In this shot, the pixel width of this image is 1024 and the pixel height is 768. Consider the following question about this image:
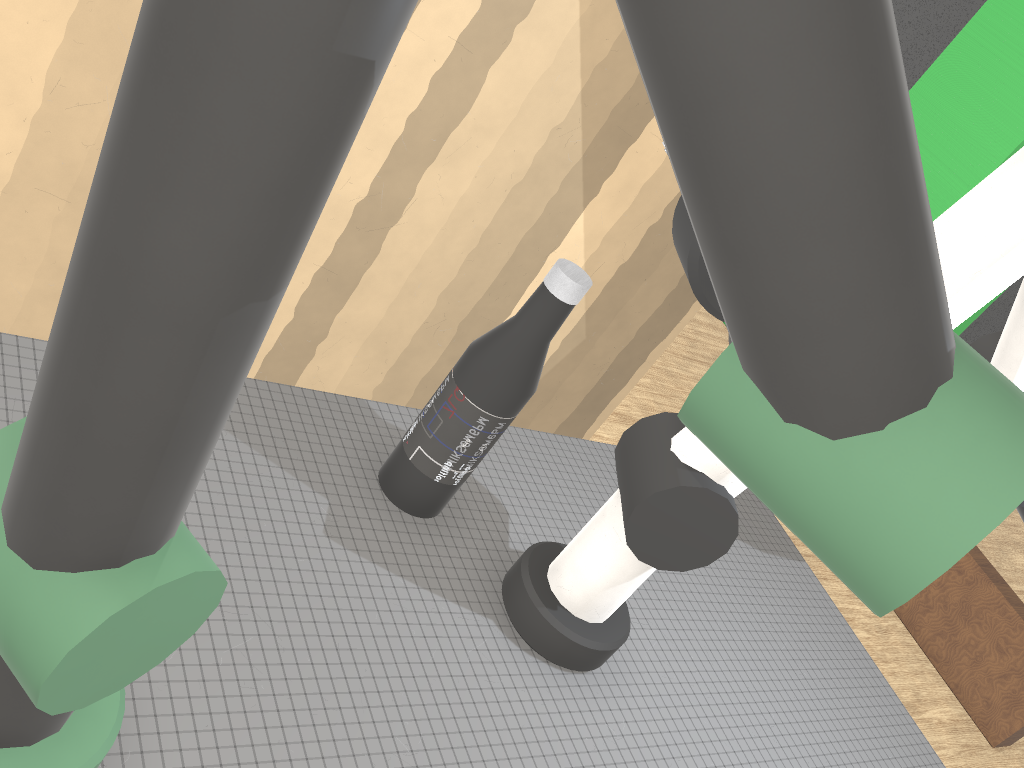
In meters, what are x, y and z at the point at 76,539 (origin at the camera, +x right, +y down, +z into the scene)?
(-0.161, 0.057, 0.378)

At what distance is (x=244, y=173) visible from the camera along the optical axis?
27.9 centimetres

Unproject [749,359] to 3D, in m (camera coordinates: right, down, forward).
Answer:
(0.074, -0.008, 0.319)

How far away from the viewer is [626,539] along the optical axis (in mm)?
702

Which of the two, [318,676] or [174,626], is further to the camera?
[318,676]

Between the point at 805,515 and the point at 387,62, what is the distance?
19.2 cm

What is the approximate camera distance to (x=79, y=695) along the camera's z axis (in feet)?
1.38

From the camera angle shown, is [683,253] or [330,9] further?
[683,253]

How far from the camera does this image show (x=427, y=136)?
38.21 inches

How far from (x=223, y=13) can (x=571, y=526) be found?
0.71 meters

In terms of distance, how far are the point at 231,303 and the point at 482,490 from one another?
0.58 metres

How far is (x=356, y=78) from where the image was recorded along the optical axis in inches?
10.76

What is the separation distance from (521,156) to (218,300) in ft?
2.48

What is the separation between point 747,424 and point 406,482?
482mm

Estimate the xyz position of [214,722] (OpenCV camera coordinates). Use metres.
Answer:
(-0.165, 0.188, 0.567)

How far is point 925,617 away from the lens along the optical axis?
256.3 centimetres

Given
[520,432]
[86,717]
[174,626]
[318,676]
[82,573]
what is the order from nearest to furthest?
1. [82,573]
2. [174,626]
3. [86,717]
4. [318,676]
5. [520,432]

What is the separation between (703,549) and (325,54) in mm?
521

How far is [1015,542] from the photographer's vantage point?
141.07 inches

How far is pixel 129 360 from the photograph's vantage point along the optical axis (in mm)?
322

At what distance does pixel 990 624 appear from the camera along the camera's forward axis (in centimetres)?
244.0

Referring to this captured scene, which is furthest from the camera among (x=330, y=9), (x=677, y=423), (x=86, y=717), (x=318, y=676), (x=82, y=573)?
(x=677, y=423)

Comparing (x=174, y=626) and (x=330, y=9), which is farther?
(x=174, y=626)
